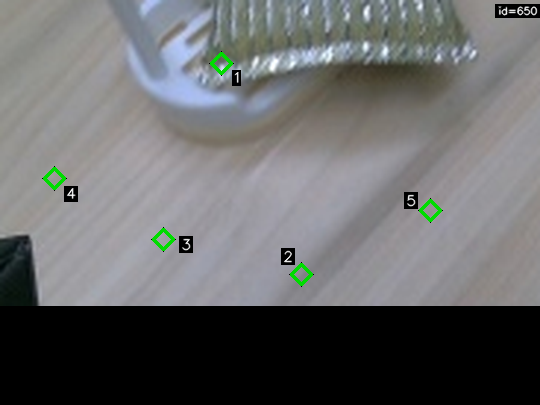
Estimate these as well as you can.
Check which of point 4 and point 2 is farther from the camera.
point 4
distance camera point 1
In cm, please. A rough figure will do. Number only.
23
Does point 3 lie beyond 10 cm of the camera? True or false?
true
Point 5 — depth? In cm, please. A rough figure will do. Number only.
22
